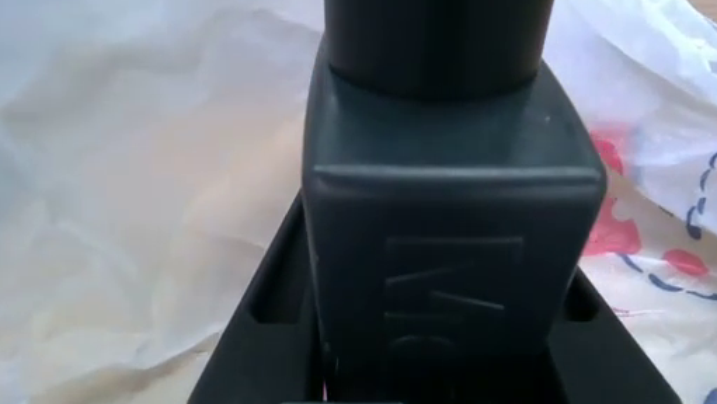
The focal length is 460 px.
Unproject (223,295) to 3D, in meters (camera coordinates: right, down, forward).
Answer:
(-0.047, 0.033, 0.164)

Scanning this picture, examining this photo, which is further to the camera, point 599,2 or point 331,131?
point 599,2

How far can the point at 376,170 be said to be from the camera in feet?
0.172

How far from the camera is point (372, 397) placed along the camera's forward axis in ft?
0.257

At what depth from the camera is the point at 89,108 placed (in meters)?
0.127

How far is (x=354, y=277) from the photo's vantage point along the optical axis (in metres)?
0.061

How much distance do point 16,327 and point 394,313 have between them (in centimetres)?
10.6

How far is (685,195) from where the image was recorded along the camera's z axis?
0.544ft

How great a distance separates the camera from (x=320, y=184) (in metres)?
0.053

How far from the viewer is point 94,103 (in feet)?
0.418

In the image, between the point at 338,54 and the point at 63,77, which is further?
the point at 63,77

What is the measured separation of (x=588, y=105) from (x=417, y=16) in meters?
0.156

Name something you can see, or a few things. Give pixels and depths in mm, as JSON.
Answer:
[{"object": "bag", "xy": [111, 162], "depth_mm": 137}, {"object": "dark grey square bottle", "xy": [446, 218], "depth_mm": 54}]

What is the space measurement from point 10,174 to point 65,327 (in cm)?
4.3

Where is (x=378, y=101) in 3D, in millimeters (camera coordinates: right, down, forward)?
(3, -13, 61)

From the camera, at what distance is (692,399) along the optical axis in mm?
134

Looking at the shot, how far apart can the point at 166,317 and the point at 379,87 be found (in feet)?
0.399

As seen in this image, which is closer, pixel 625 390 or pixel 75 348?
pixel 625 390
